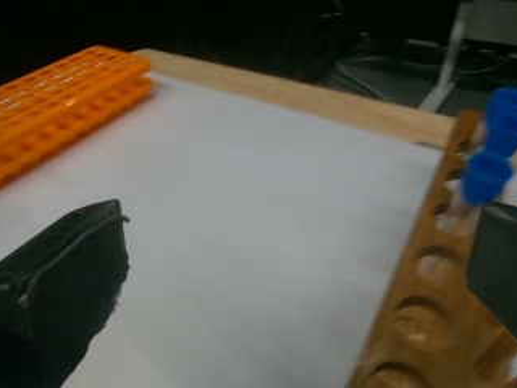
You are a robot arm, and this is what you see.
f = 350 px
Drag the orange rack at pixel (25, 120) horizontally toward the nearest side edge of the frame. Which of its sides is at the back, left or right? right
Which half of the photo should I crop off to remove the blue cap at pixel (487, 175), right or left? right
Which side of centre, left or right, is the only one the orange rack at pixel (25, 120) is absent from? right
